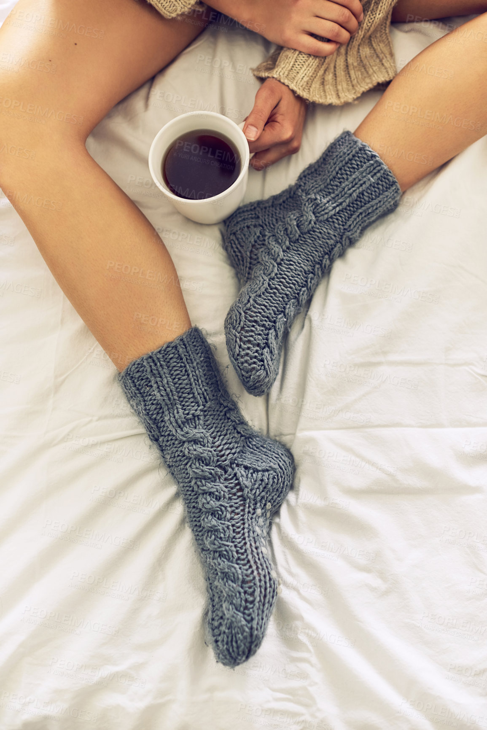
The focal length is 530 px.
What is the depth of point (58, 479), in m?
0.51
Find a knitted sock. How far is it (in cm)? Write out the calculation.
Location: (214, 482)
Endpoints: (176, 339), (258, 645)
Apparent size = sqrt((258 - 176)^2 + (645 - 339)^2) = 317 px
Real size ≈ 28.8 cm
Depth = focal length * real size / apparent size = 530 * 28.8 / 317 = 48.2 cm
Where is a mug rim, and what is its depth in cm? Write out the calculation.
Location: (201, 199)
Endpoints: (153, 180), (246, 138)
Apparent size = sqrt((246 - 153)^2 + (180 - 138)^2) = 102 px
Real size ≈ 8.9 cm
Depth = focal length * real size / apparent size = 530 * 8.9 / 102 = 46.2 cm
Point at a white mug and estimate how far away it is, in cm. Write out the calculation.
Location: (219, 200)
Endpoints: (187, 113), (216, 222)
Apparent size = sqrt((216 - 187)^2 + (222 - 113)^2) = 113 px
Real size ≈ 10.4 cm
Depth = focal length * real size / apparent size = 530 * 10.4 / 113 = 48.8 cm
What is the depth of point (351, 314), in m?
0.52
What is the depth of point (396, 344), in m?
0.51
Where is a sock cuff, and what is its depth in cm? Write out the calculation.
Location: (173, 377)
Endpoints: (127, 396), (214, 360)
Apparent size = sqrt((214 - 127)^2 + (396 - 360)^2) = 94 px
Real size ≈ 8.8 cm
Depth = focal length * real size / apparent size = 530 * 8.8 / 94 = 49.6 cm
